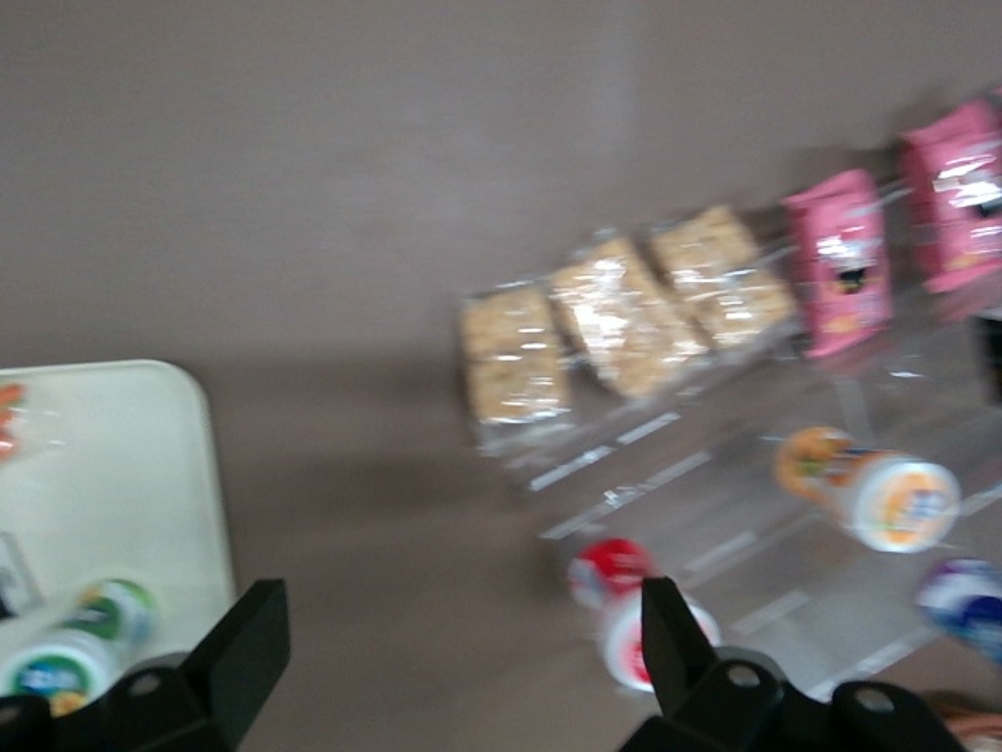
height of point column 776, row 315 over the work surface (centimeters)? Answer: 6 centimetres.
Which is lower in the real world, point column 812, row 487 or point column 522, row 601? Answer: Point column 522, row 601.
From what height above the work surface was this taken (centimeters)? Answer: 44 centimetres.
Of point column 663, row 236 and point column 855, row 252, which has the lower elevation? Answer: Point column 663, row 236.
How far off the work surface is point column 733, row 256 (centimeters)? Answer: 3 centimetres.
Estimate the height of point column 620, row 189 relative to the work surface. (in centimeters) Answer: 0 centimetres.
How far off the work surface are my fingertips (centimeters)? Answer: 30 centimetres.
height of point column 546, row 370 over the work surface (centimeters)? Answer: 5 centimetres.
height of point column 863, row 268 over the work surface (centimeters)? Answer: 7 centimetres.
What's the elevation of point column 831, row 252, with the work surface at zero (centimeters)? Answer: 7 centimetres.
